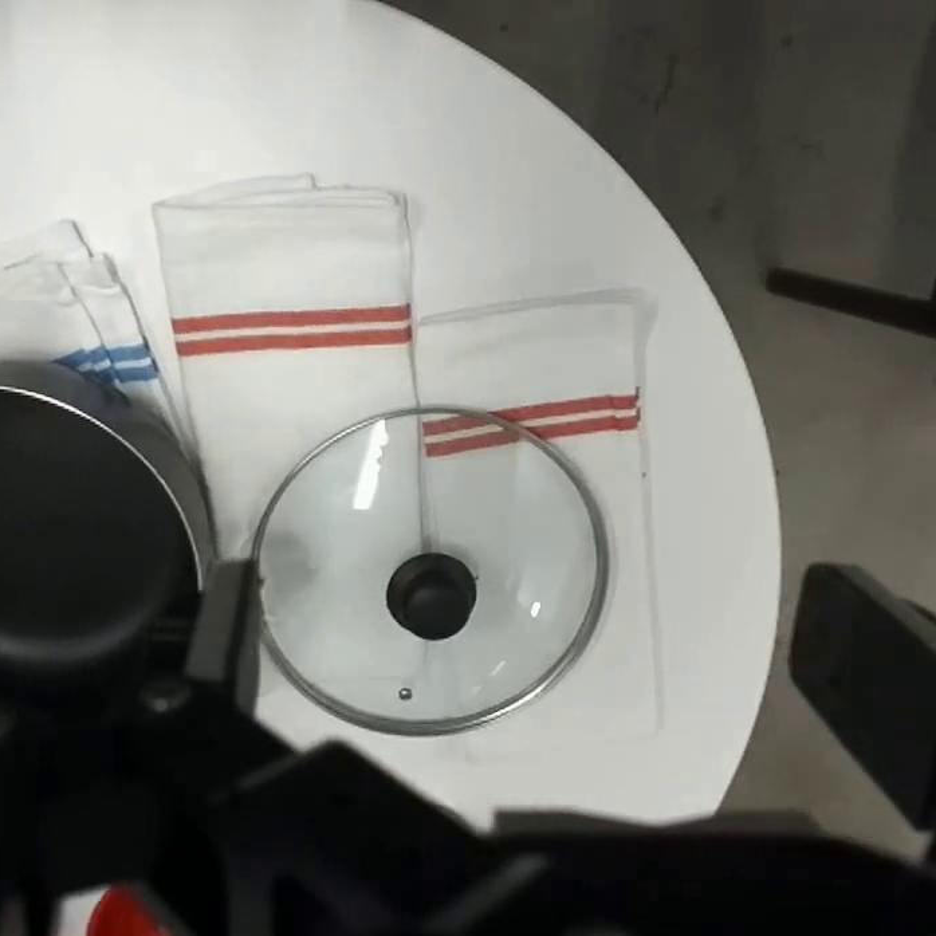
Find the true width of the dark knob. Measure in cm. 6
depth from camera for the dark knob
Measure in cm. 64
